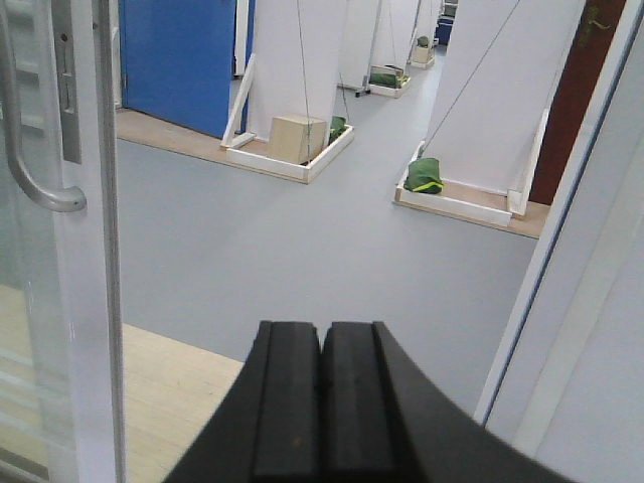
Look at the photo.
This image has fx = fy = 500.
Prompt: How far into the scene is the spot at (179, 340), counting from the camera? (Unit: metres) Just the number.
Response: 1.55

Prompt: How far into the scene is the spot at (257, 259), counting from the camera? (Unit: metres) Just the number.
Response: 2.05

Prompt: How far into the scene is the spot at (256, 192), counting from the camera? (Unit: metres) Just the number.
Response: 2.65

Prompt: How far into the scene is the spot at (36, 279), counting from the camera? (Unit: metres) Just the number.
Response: 0.74

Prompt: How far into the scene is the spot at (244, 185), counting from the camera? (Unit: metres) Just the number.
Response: 2.72

